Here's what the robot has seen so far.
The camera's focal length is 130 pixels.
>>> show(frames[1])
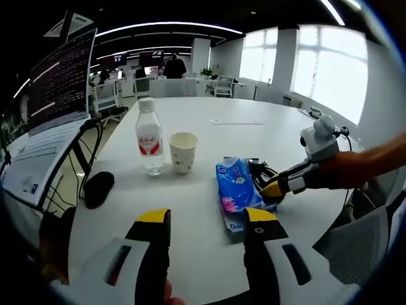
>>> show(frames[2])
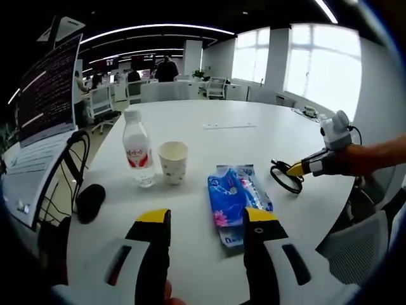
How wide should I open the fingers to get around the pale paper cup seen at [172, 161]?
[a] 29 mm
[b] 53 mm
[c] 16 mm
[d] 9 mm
b
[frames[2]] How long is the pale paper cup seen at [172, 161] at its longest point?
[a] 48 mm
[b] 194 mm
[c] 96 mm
c
